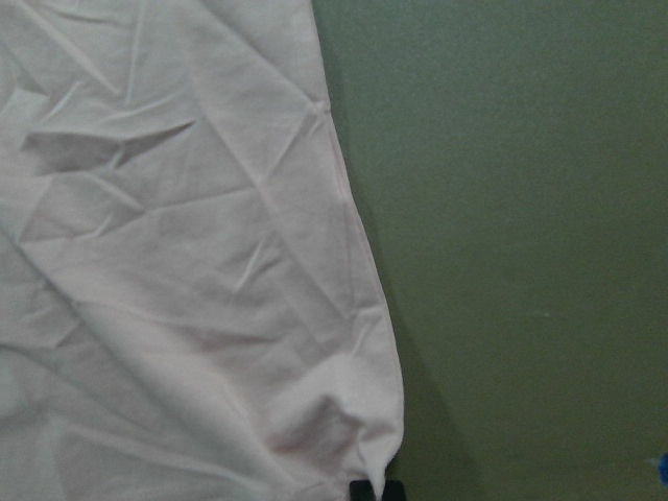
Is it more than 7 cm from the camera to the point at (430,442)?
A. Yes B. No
A
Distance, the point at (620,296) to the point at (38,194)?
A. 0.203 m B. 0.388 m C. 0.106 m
A
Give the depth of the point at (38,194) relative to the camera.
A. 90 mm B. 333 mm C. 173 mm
C
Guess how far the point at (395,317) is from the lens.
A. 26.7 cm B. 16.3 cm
B
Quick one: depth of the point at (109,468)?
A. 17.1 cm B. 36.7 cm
A
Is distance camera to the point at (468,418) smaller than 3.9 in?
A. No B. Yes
A
